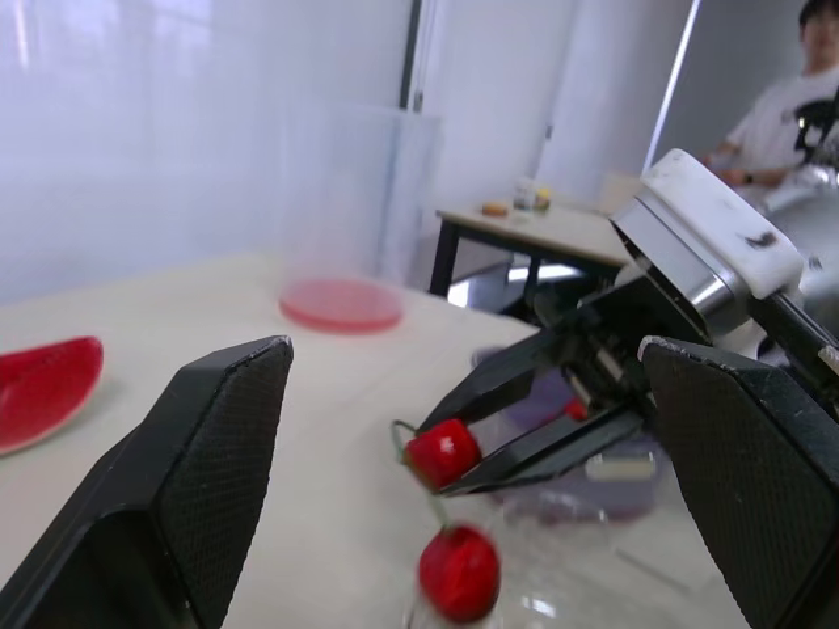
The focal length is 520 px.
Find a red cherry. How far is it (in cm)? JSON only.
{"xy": [459, 569], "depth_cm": 16.9}
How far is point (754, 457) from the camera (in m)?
0.068
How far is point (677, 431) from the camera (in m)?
0.090
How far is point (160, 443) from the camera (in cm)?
6.1
